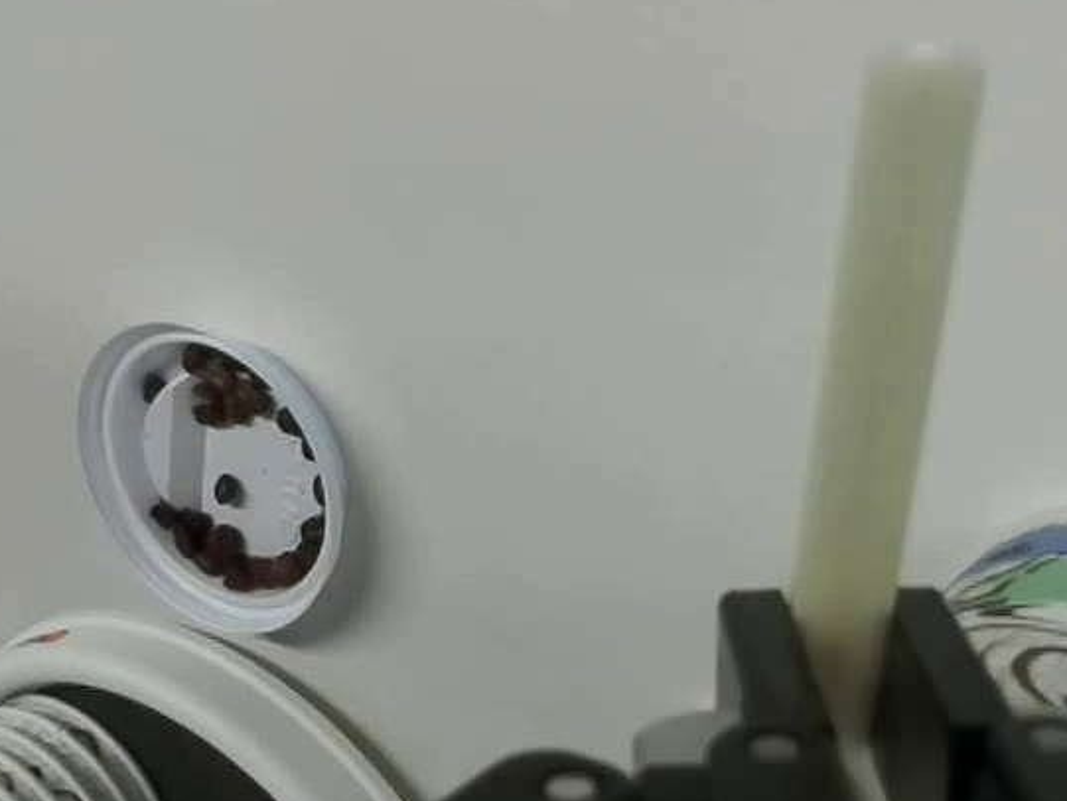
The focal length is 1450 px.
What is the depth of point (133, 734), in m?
0.473
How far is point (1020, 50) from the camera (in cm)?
27.7
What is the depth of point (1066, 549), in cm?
28.3
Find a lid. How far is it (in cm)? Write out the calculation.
Position in the image: (206, 438)
Opposite edges: (119, 338), (314, 603)
Size in pixels = √((314 - 119)² + (603 - 338)²) = 329 px
Real size ≈ 9.8 cm
Depth = focal length × real size / size in pixels = 1450 × 9.8 / 329 = 43.2 cm
